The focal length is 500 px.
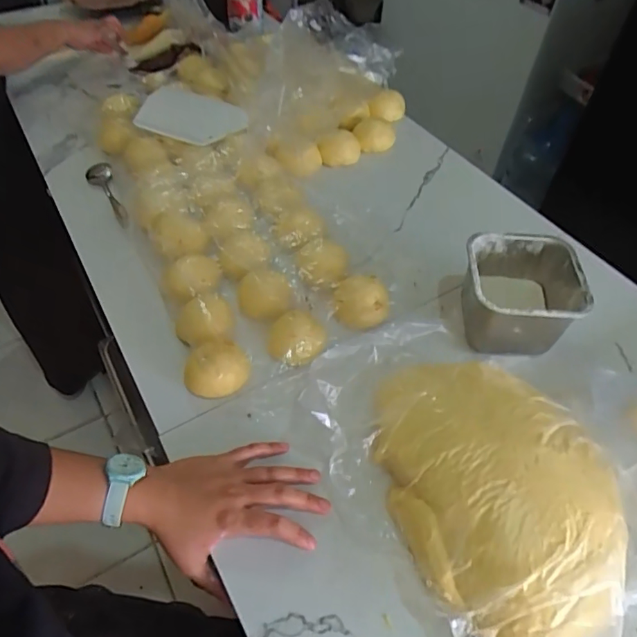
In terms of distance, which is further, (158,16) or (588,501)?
(158,16)

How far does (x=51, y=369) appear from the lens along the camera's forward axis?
1380mm

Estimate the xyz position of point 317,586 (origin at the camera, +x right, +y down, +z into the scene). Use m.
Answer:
(-0.001, 0.225, 0.415)

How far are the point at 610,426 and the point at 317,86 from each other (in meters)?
0.634

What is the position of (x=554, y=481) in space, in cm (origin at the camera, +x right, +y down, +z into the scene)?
(19.4, 13.4, 40.7)

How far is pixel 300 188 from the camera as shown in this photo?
69.3cm

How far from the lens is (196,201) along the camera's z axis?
0.657 meters

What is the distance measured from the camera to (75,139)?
0.804 meters

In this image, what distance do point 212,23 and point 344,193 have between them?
567 mm

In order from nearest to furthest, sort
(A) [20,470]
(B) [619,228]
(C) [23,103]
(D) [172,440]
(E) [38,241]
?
(A) [20,470]
(D) [172,440]
(C) [23,103]
(E) [38,241]
(B) [619,228]

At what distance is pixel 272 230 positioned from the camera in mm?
632

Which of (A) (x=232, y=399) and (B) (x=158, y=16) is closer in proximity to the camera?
(A) (x=232, y=399)

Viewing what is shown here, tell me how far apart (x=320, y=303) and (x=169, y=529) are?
0.277 meters

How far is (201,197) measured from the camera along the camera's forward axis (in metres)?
0.656

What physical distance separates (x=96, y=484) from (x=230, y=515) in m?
0.114

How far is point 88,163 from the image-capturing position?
2.560 ft

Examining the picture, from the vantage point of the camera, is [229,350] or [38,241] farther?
[38,241]

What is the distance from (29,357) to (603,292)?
1.432 metres

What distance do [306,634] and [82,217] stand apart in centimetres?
60.0

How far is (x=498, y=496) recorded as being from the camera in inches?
15.61

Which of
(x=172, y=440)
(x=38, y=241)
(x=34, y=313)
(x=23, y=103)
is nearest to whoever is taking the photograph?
(x=172, y=440)

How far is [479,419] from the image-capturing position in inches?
17.35

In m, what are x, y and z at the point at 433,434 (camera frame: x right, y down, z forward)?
(0.101, 0.103, 0.439)
